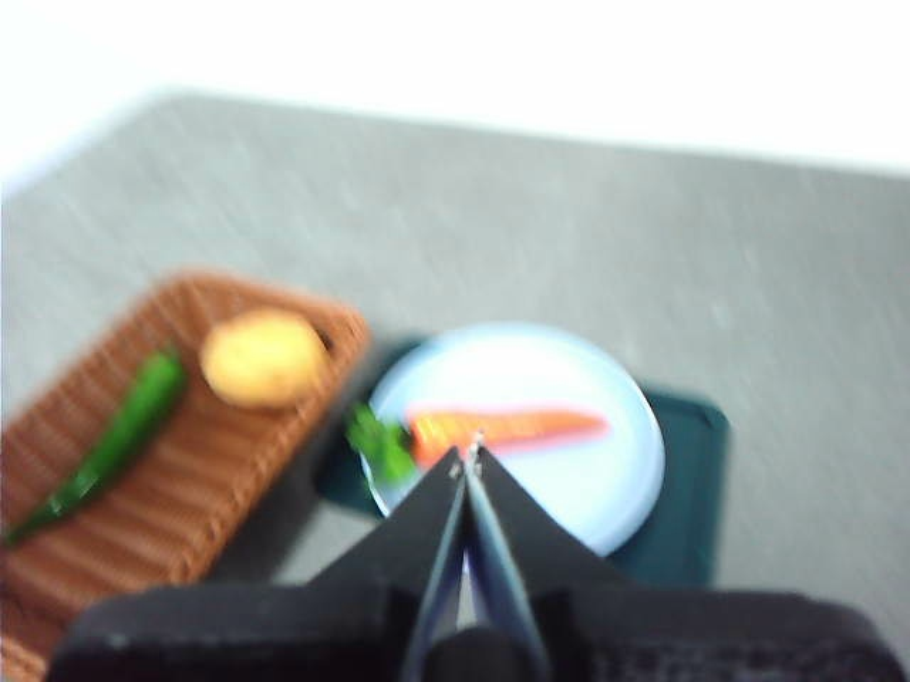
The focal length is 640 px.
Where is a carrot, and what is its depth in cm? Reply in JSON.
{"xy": [437, 432], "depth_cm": 41.8}
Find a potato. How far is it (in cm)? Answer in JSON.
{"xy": [263, 358], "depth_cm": 44.7}
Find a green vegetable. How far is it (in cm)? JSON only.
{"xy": [159, 382], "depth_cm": 46.9}
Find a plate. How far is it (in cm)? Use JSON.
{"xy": [595, 483], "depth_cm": 42.5}
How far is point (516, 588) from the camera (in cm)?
7.9
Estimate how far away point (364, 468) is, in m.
0.450
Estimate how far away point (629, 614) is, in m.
0.055
